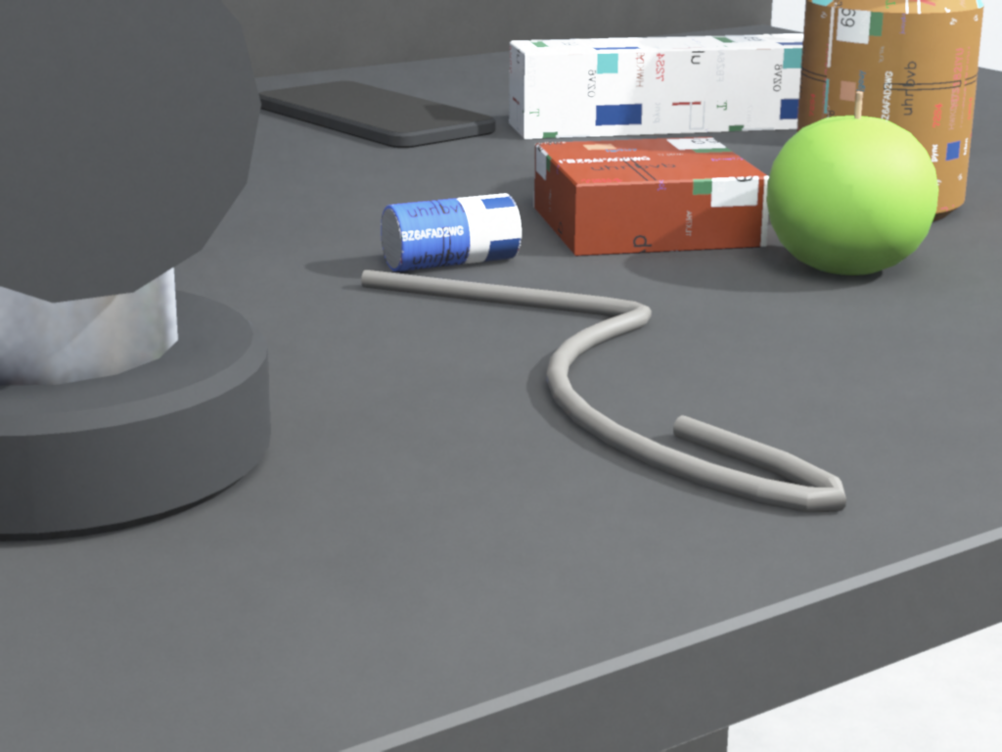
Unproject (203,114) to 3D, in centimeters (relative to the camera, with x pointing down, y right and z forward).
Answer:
(-6.7, -7.6, 44.6)

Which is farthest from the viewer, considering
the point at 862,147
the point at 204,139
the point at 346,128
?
the point at 346,128

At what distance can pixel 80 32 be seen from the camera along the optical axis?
0.424m

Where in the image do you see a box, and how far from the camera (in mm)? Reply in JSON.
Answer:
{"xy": [650, 196], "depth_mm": 706}

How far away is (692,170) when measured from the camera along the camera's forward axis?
28.44 inches

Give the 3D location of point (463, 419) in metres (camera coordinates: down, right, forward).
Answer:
(0.013, -0.012, 0.539)

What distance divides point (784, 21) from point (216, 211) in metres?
3.274

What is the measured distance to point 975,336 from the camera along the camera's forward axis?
0.619 m

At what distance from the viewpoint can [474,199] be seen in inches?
27.23

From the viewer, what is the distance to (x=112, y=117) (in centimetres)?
43.4

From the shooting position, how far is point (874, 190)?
652mm

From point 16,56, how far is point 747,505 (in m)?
0.223

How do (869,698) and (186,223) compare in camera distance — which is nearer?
(186,223)

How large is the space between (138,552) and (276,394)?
11.8 cm

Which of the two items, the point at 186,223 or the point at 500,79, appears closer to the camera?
the point at 186,223

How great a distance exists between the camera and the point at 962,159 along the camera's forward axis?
75.8cm

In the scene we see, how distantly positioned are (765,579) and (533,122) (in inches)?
20.09

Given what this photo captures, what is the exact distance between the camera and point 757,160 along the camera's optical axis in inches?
34.47
